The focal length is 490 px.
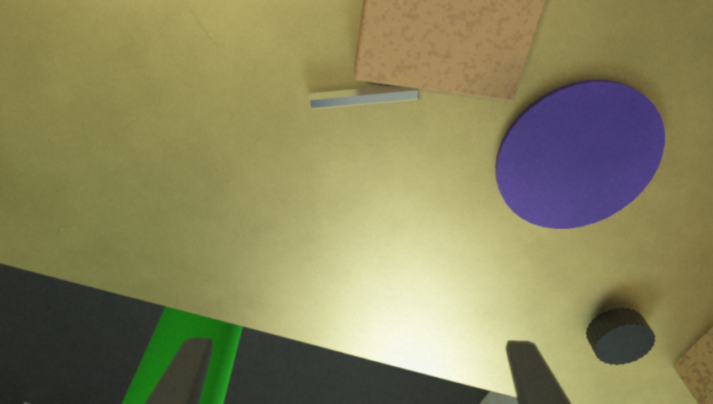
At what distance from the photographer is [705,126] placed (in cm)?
26.7

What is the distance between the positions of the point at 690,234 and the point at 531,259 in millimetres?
97

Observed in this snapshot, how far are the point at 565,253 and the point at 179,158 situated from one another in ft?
0.790

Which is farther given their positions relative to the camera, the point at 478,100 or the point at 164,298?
the point at 164,298

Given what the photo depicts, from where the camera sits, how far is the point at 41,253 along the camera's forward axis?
12.16 inches

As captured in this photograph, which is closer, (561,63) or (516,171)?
(561,63)

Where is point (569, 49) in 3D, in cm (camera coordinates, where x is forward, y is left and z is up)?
(24.5, -10.6, 7.6)

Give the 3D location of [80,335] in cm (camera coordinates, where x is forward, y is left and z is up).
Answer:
(141.7, 79.3, -38.3)

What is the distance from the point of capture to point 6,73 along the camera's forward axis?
0.815 feet

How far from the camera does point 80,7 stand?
23.2cm

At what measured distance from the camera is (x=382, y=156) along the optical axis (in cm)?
27.5

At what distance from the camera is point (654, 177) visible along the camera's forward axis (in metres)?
0.284

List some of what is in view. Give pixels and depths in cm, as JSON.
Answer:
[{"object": "box", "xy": [447, 45], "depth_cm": 22.1}, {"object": "cap", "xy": [620, 336], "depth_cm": 33.1}, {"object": "coaster", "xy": [579, 154], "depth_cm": 27.1}]

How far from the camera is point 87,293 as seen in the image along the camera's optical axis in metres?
1.332

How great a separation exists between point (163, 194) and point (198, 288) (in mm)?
72

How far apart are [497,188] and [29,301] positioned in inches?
57.72

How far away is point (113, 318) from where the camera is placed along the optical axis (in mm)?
1383

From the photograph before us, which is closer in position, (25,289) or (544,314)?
(544,314)
